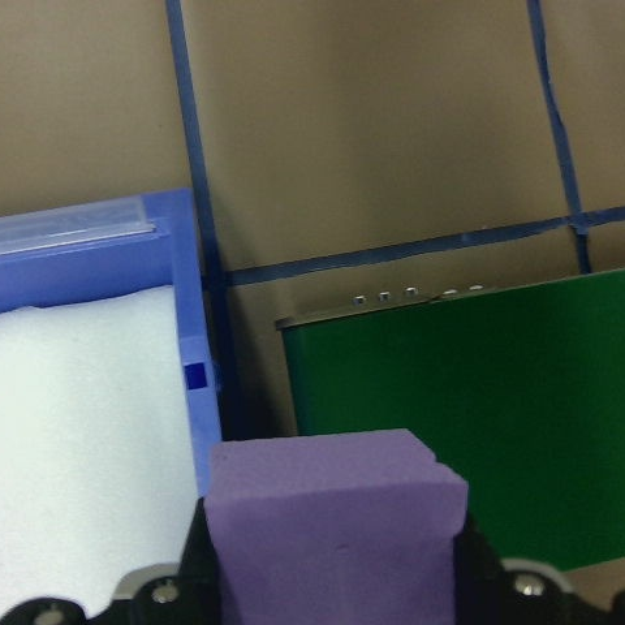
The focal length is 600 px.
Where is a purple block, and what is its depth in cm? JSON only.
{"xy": [332, 527], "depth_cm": 13.6}
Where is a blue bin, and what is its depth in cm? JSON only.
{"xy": [100, 250], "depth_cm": 31.5}
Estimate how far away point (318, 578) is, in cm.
13.7
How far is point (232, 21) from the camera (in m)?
0.401
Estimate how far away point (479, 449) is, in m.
0.310
